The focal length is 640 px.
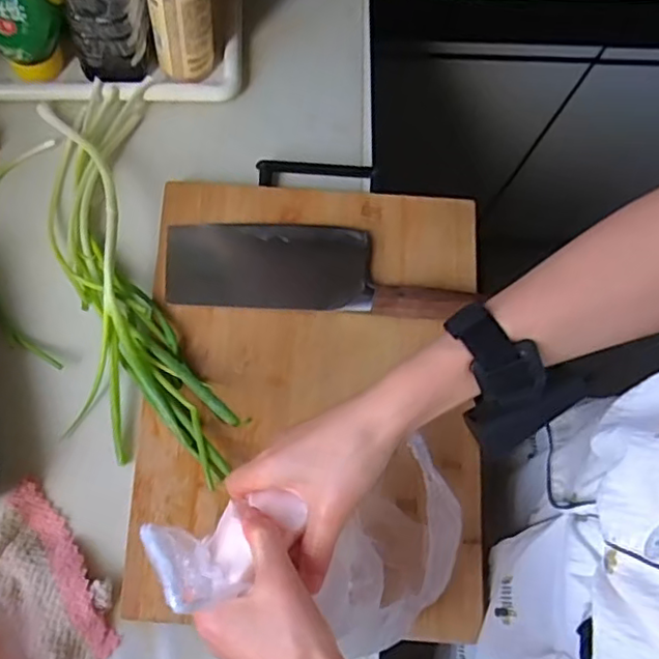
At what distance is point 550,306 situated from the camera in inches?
14.28

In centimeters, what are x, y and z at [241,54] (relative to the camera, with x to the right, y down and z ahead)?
(-9.5, -28.4, 70.3)

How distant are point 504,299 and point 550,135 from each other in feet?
3.115

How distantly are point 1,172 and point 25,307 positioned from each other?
0.482 feet

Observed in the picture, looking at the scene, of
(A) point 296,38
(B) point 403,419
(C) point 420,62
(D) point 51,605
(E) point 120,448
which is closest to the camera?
(B) point 403,419

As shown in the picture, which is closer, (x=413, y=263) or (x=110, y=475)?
(x=110, y=475)

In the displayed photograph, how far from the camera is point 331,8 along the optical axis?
2.478 feet

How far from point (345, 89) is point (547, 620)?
54.6cm

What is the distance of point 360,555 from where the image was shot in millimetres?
504

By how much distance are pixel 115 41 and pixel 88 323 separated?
27.0 cm

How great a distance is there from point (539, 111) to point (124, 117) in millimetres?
752

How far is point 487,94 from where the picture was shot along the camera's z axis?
1.110 metres

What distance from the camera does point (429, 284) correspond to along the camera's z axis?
62.2cm

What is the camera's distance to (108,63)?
0.643m

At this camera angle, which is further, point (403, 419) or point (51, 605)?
point (51, 605)

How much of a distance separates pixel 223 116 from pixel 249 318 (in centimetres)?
22.8

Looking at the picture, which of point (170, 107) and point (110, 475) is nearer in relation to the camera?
point (110, 475)

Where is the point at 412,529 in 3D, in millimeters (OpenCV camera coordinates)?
(66, 161, 504)

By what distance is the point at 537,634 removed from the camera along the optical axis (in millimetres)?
434

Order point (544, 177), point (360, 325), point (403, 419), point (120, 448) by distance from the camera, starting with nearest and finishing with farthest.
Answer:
point (403, 419) → point (120, 448) → point (360, 325) → point (544, 177)

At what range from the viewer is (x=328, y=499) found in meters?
0.377

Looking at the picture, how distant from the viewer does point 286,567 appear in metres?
0.361

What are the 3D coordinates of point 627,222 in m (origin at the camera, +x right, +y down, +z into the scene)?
(0.150, -0.052, 0.361)
